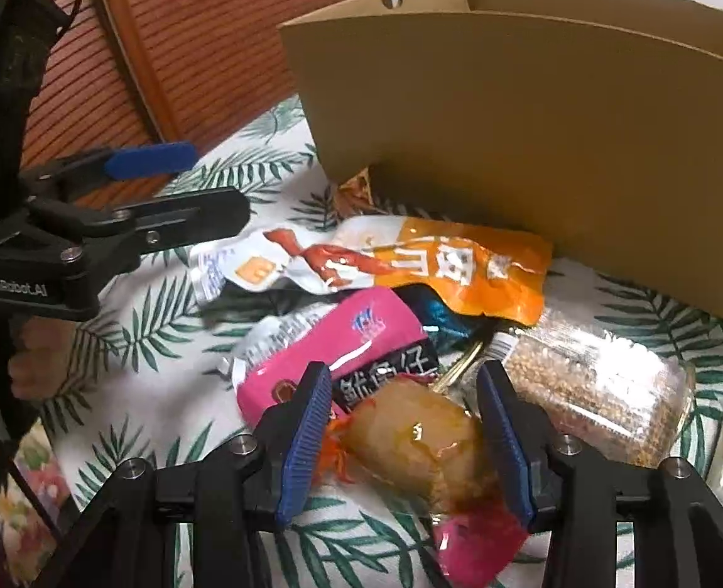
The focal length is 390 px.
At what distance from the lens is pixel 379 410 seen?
12.1 cm

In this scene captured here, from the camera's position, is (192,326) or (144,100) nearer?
(192,326)

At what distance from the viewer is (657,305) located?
0.149 metres

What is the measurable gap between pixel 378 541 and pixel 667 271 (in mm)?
172

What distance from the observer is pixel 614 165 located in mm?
126

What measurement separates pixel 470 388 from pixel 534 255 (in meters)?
0.074

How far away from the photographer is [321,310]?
0.577 ft

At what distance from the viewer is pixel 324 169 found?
0.272 metres

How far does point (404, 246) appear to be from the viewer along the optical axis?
0.188 meters

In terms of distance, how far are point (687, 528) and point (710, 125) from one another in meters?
0.126

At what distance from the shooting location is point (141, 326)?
228 mm

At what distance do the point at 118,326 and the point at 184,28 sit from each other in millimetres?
679

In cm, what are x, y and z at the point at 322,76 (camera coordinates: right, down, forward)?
(-2.5, -12.4, 19.8)

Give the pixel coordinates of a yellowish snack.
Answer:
(413, 441)

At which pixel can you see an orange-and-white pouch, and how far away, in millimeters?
[387,258], 187 millimeters

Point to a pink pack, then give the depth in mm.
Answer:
(337,353), 150 mm

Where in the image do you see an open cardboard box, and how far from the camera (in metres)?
[588, 158], 0.132 metres

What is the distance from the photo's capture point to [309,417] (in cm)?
9.4

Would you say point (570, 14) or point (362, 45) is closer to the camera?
point (362, 45)

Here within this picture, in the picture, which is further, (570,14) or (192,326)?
(570,14)

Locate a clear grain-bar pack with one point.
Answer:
(601, 384)

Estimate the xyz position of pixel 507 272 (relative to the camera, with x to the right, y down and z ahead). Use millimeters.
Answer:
(63, -9, 161)
